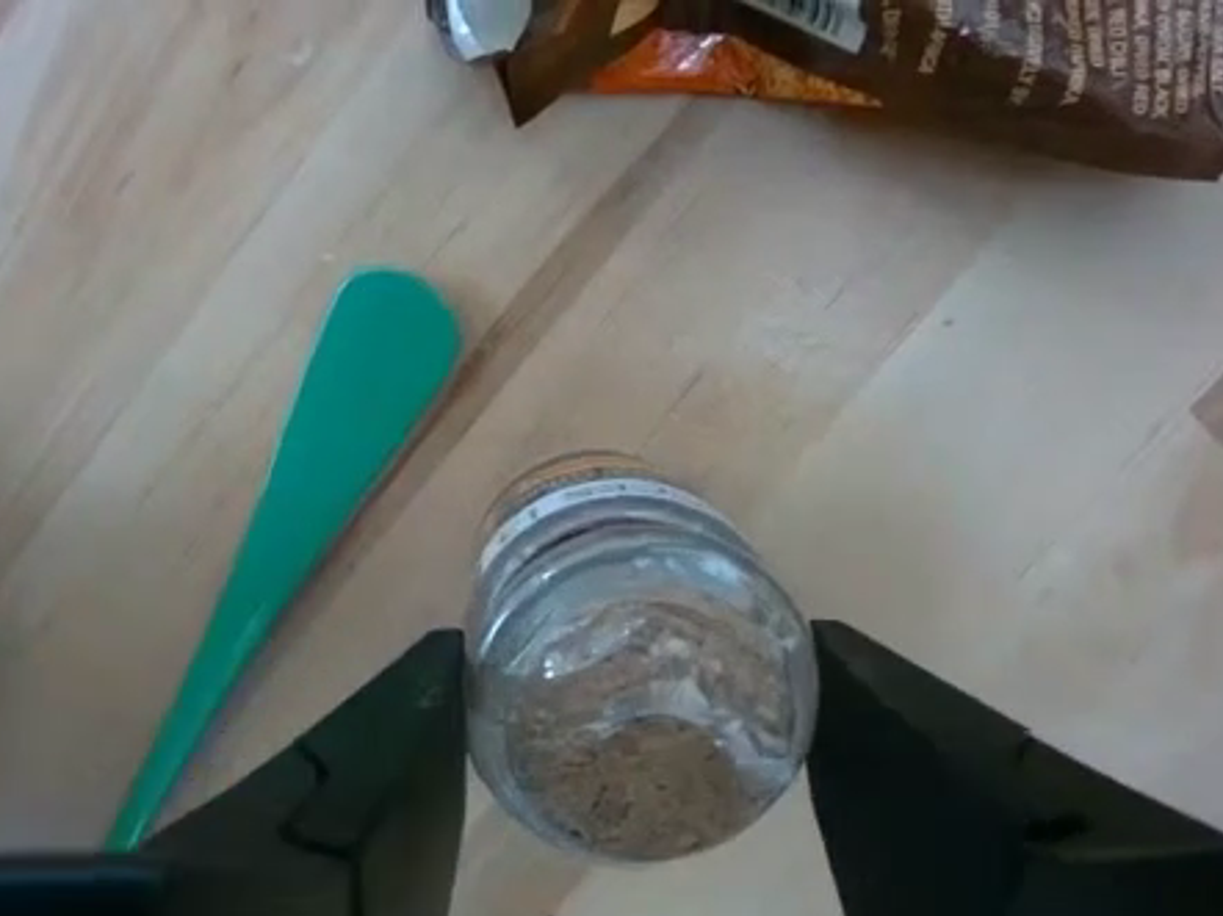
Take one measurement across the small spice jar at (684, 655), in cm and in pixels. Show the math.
Physical span ≈ 3.5 cm
Edges: (469, 655), (812, 655)
Apparent span = 812 - 469 = 343 px
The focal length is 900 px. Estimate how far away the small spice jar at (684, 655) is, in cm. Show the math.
Depth = focal length * physical span / apparent span = 900 * 3.5 / 343 = 9.2 cm
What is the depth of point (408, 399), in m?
0.14
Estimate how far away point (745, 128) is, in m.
0.13
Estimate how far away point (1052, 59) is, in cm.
11.1
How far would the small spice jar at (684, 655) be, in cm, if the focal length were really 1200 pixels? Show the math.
Depth = focal length * physical span / apparent span = 1200 * 3.5 / 343 = 12.2 cm
